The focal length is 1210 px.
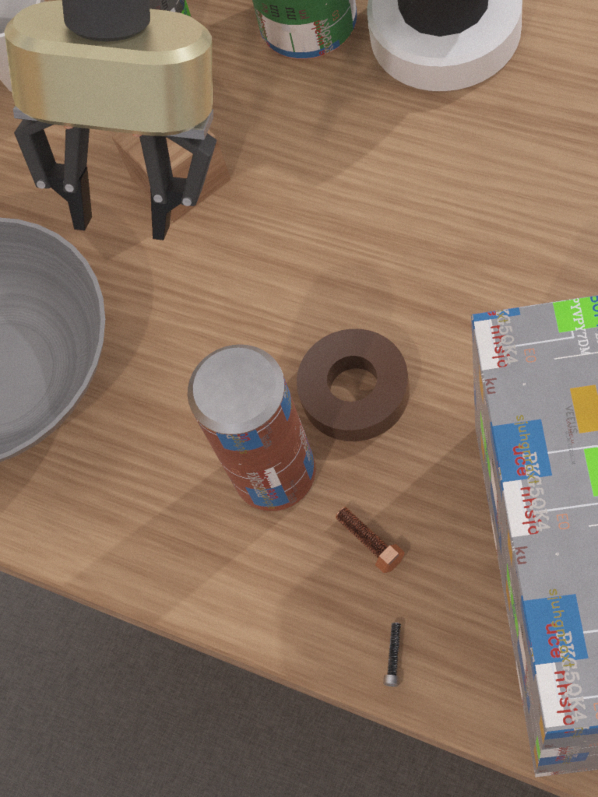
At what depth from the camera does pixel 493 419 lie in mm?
595

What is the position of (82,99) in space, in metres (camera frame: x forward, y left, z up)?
(0.566, 0.102, 0.140)

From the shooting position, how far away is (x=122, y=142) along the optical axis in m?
0.826

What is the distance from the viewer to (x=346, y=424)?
2.465 feet

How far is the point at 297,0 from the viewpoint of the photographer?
0.838 m

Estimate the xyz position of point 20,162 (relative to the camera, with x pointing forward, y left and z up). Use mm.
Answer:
(898, 207, 176)

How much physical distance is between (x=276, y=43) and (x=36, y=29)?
35.5 centimetres

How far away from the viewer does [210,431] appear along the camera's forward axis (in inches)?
25.37

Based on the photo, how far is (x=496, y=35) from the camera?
2.750 feet

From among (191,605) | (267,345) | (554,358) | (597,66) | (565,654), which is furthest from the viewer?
(597,66)

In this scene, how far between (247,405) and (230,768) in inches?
40.20

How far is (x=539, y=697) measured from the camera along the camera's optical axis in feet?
1.766

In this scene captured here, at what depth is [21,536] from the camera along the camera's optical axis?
0.773 metres

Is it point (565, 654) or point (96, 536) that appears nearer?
point (565, 654)

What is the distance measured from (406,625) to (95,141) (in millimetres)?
430

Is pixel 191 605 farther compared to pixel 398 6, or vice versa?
pixel 398 6

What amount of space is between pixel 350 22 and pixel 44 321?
31.3cm
